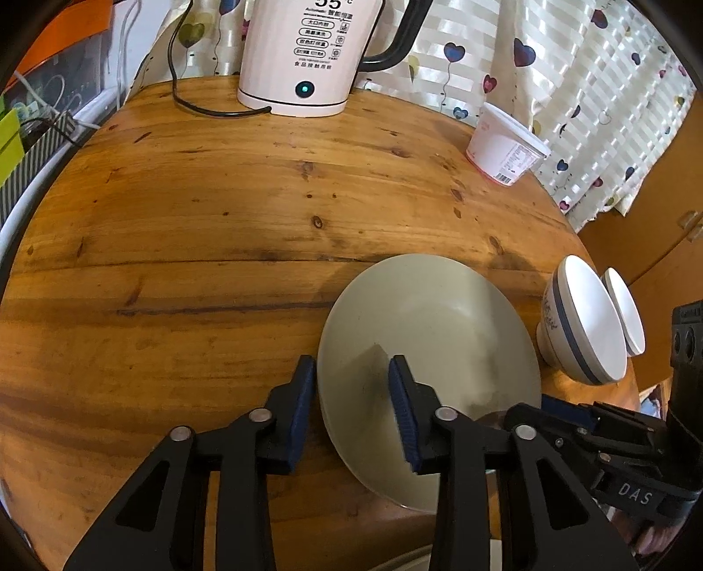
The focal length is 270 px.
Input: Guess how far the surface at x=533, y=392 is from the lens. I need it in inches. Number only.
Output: 5.5
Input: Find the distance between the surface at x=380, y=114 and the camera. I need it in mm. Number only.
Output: 321
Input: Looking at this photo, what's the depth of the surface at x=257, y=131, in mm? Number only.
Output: 220
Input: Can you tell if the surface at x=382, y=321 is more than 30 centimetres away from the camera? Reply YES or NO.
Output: NO
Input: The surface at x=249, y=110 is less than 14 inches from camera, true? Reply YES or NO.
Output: YES
